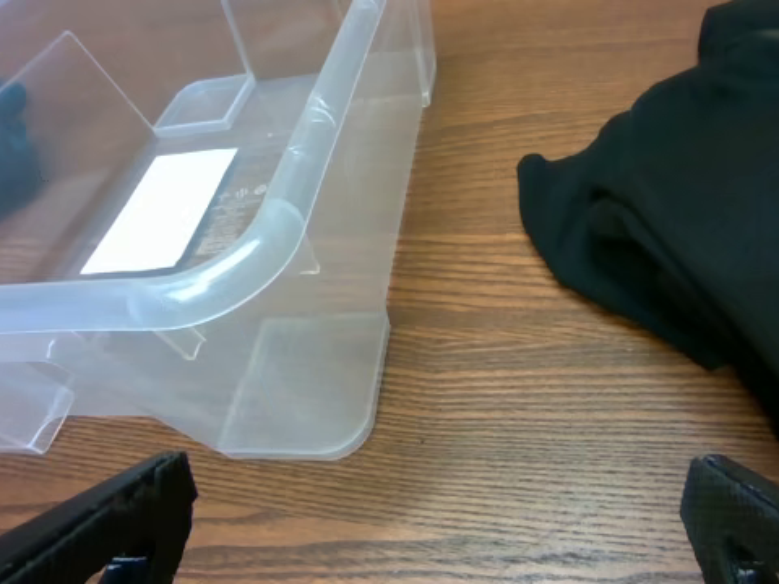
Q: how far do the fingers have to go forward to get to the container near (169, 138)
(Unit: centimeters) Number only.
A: 37.5
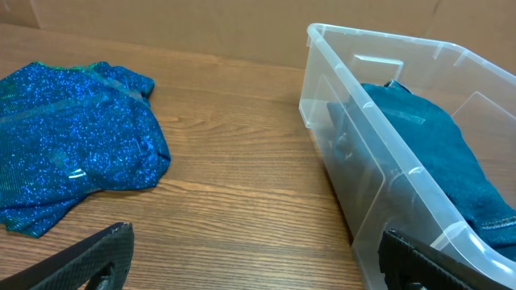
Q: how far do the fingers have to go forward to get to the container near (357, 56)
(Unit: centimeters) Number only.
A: 38.0
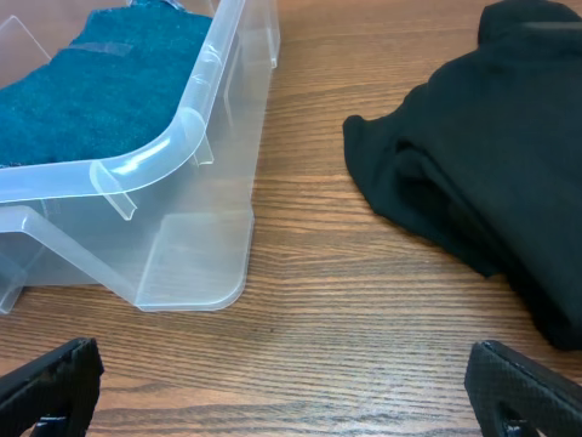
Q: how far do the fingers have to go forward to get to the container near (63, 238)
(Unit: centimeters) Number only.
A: 8.4
